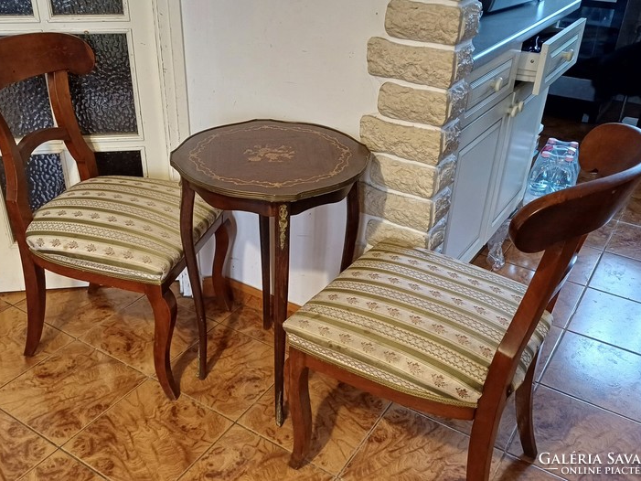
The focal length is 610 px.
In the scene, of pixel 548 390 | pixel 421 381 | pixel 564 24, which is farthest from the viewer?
pixel 564 24

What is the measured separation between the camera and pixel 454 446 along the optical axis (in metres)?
1.61

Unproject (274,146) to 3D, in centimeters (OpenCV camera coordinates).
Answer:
(-12, -24, 153)

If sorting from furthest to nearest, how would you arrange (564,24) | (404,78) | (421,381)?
(564,24), (404,78), (421,381)

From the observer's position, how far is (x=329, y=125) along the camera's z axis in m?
1.67

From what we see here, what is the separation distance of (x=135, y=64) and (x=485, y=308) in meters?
1.24

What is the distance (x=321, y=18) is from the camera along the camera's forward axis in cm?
154

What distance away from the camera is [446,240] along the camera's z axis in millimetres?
1899

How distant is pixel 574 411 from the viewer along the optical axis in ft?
5.70

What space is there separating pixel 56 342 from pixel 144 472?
64cm

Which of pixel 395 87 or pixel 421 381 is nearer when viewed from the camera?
pixel 421 381

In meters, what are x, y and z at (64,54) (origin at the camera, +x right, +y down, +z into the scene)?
(-0.73, -0.53, 1.72)

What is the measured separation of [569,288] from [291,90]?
132cm

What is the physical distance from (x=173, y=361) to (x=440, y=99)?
1.11 metres

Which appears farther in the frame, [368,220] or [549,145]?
[549,145]

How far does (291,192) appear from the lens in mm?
1308

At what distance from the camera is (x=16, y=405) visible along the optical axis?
1.69m

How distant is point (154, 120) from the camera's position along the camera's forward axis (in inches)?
75.3

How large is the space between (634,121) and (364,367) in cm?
336

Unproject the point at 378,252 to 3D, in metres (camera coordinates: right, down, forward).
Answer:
(0.15, 0.03, 1.55)

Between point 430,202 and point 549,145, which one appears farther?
point 549,145

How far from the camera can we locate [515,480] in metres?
1.52

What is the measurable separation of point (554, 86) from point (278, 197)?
3121mm
